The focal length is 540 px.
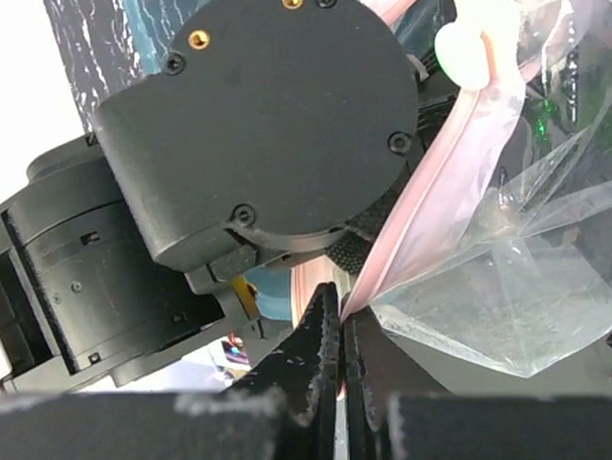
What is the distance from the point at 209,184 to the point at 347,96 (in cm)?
4.1

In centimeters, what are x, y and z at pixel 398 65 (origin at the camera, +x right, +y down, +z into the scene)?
(2.3, -4.1, 13.2)

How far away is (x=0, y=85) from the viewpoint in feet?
2.690

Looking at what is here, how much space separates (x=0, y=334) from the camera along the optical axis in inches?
7.56

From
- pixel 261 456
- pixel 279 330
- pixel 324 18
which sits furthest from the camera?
pixel 279 330

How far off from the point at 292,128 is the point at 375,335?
0.057 meters

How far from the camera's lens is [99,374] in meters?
0.180

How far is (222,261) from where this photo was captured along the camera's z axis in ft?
0.534

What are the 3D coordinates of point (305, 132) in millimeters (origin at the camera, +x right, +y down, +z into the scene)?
(0, -24, 135)

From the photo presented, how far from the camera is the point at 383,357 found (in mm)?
95

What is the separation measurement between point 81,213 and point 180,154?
2.24 inches

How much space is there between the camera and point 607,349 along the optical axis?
31.7cm

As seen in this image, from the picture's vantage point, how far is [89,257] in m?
0.176

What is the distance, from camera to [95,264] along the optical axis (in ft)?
0.579

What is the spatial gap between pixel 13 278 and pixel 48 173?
0.041 meters

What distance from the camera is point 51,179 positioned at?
17.6cm

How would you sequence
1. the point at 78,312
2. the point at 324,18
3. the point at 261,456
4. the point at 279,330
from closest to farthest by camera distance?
the point at 261,456 → the point at 324,18 → the point at 78,312 → the point at 279,330

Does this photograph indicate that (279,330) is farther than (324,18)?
Yes

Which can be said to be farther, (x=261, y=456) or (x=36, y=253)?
(x=36, y=253)

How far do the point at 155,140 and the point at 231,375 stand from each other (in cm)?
60.7

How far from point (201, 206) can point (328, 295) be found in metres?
0.039

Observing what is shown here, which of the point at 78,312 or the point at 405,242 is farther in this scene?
the point at 78,312

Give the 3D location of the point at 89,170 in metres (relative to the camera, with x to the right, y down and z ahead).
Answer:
(-0.068, -0.019, 0.176)
